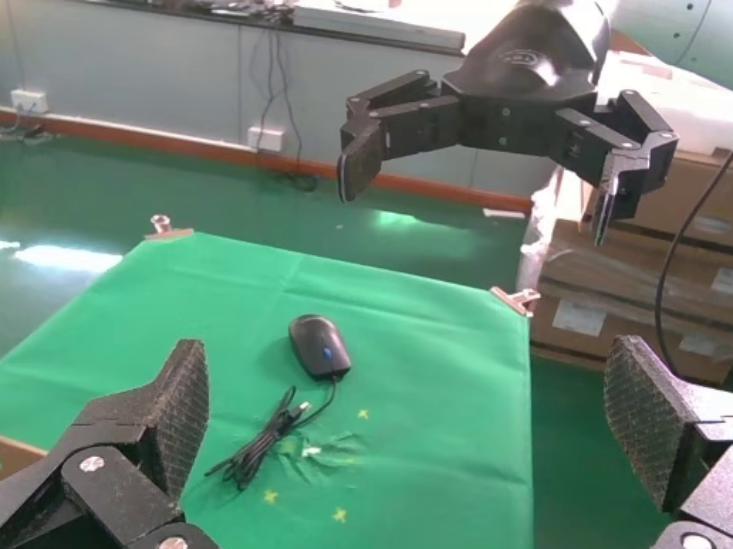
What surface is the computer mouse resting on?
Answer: A green cloth-covered table
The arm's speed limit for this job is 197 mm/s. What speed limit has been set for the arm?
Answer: The arm's speed limit is 197 mm/s.
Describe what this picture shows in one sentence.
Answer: A black wired computer mouse with its cable bundled up lies on a green cloth, with black robot gripper fingers at the lower edges and another black gripper above.
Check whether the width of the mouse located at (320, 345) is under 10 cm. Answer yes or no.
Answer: Yes
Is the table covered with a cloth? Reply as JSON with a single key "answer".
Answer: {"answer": "yes"}
